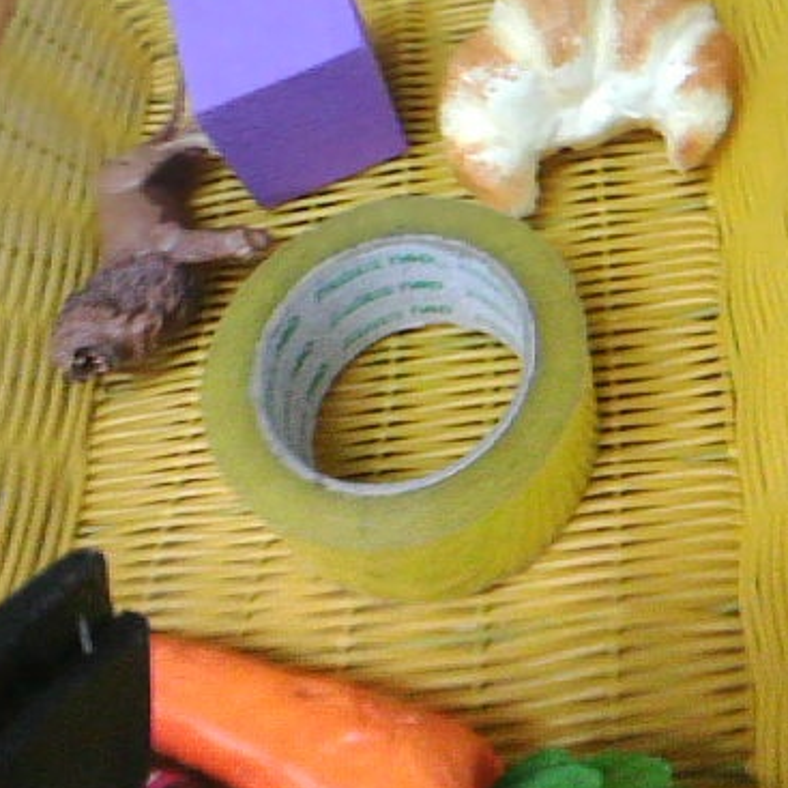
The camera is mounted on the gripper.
Q1. Which half of the photo, left or right, would you crop off to keep the part of the yellow basket near (756, 376)?
A1. left

Q2. To approach the brown toy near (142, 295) from the side facing the purple block near (290, 97), do I come in from the right or left, in the camera view?
A2. right

Q3. Along the image's horizontal, which way should someone push the tape to move it toward the brown toy, left or right?
A3. left

Q4. If motion from the tape's position to the purple block near (290, 97)'s position continued one more equal step, would it end up to the left or right of the purple block near (290, 97)?
A4. left

